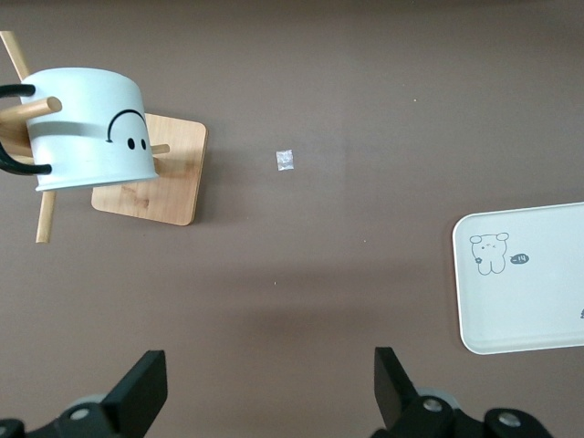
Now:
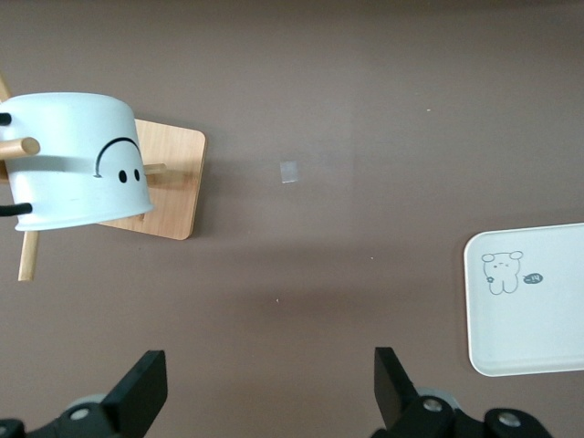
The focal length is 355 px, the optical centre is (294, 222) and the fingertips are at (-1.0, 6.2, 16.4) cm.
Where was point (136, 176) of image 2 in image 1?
[142, 145]
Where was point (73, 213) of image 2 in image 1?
[87, 172]
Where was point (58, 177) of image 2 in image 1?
[75, 140]
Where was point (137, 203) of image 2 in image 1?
[143, 169]
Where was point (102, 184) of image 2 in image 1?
[113, 149]
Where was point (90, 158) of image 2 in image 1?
[103, 125]
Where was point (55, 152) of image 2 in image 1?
[72, 119]
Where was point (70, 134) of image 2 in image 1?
[86, 103]
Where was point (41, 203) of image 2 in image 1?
[59, 164]
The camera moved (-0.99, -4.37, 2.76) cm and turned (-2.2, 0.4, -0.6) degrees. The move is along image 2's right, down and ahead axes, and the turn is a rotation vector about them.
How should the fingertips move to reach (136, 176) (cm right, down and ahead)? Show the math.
Same point in image 1: (142, 145)
Lens distortion: small
Corrected for the turn = (142, 145) rotated by (2.2, -0.4, 0.6) degrees = (139, 129)
Parallax in y = 129 - 176 = -47 px
Pixels from centre = 129 - 222 = -93 px
Depth = (focal length · move down - pixels from centre · move ahead) / parallax = (355 · (-4.37) - (-93) · 2.76) / (-47) = (-1551.35 - (-256.68)) / (-47) = -1294.67 / (-47) = 27.5 cm
Right of the camera ≈ -12.4 cm
Down from the camera ≈ -3.6 cm
From the fingertips = (right, down, depth) - fingertips = (-12.4, -3.6, 27.5) - (-1.0, 6.2, 16.4) = (-11.4, -9.8, 11.1) cm
Between the fingers? no
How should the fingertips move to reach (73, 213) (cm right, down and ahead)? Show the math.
Same point in image 1: (87, 172)
Lens distortion: small
Corrected for the turn = (87, 172) rotated by (2.2, -0.4, 0.6) degrees = (83, 156)
Parallax in y = 156 - 213 = -57 px
Pixels from centre = 156 - 222 = -66 px
Depth = (focal length · move down - pixels from centre · move ahead) / parallax = (355 · (-4.37) - (-66) · 2.76) / (-57) = (-1551.35 - (-182.16)) / (-57) = -1369.19 / (-57) = 24.0 cm
Right of the camera ≈ -15.2 cm
Down from the camera ≈ -0.7 cm
From the fingertips = (right, down, depth) - fingertips = (-15.2, -0.7, 24.0) - (-1.0, 6.2, 16.4) = (-14.2, -6.9, 7.6) cm
Between the fingers? no
